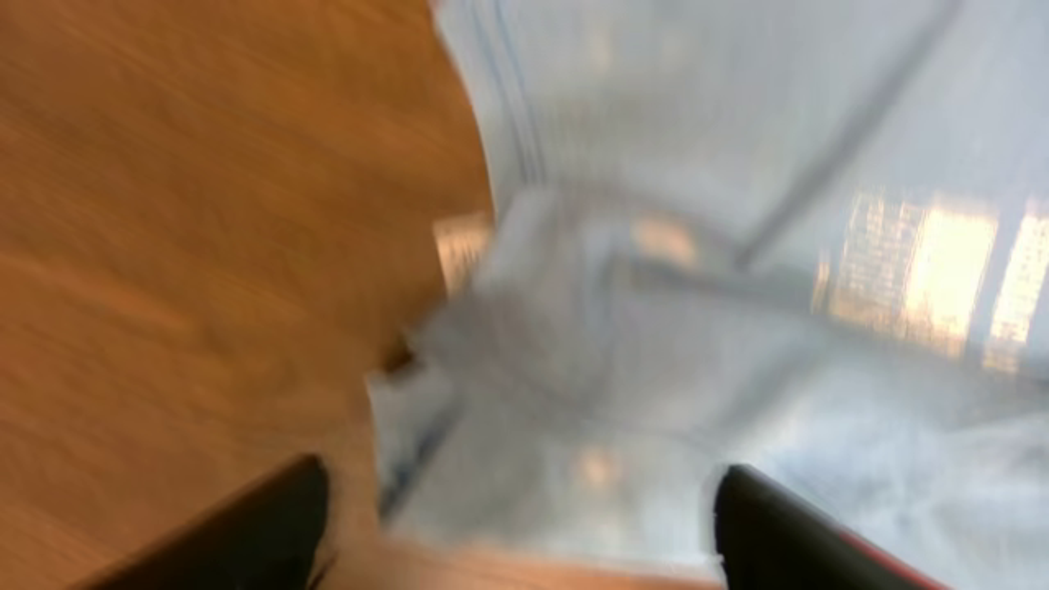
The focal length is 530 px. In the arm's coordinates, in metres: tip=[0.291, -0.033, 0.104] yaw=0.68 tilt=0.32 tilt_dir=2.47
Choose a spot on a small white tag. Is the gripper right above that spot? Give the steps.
Small white tag: at (461, 231)
Spot straight below the gripper: (545, 343)
Gap right in the picture ≈ -0.033 m
Gap up in the picture ≈ 0.043 m
Picture right, in the arm's axes = (cos(yaw), sin(yaw)) = (cos(0.68), sin(0.68)) = (0.778, 0.629)
Picture up, in the arm's axes = (-sin(yaw), cos(yaw)) = (-0.629, 0.778)
Move = gap right * picture right + gap up * picture up = -0.033 * (0.778, 0.629) + 0.043 * (-0.629, 0.778) = (-0.053, 0.013) m
Target = tip + move = (0.291, -0.033) + (-0.053, 0.013) = (0.238, -0.020) m
Length of the move = sqrt((-0.053)^2 + 0.013^2) = 0.055 m
Lined up (within 0.02 m)? 0.055 >= 0.02, so no
